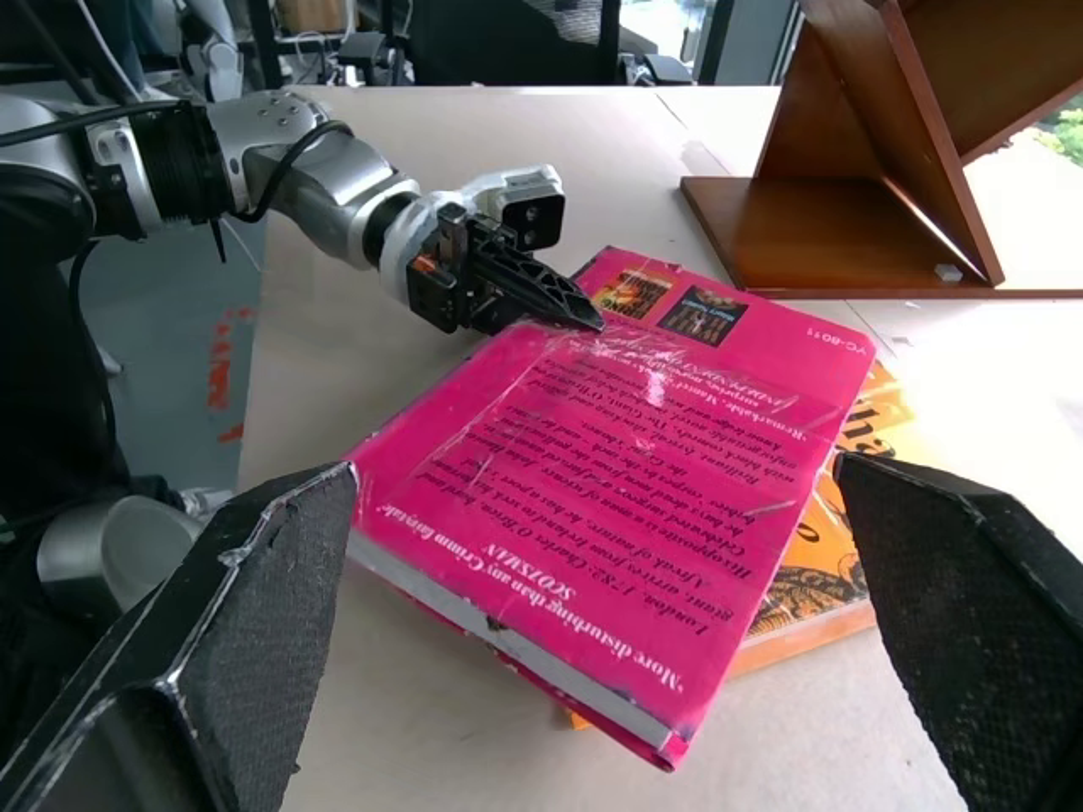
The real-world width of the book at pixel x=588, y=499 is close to 14.8cm.
